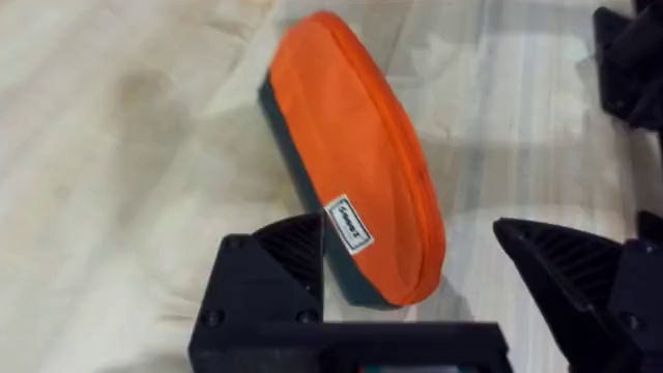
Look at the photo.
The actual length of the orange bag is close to 208 mm.
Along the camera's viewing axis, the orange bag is 243 mm out.
